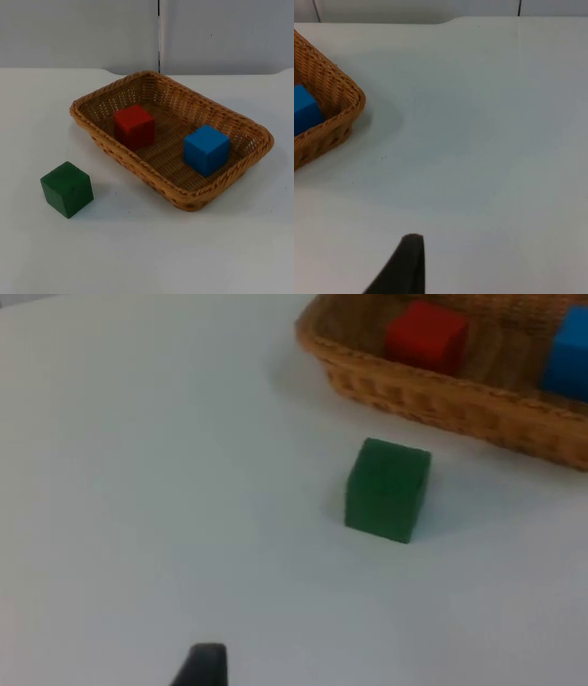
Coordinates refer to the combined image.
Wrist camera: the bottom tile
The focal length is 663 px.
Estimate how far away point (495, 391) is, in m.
0.478
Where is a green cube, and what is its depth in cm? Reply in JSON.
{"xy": [388, 488], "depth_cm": 45.2}
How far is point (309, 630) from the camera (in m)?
0.442
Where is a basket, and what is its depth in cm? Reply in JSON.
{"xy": [435, 407], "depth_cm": 52.5}
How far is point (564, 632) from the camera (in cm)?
42.9
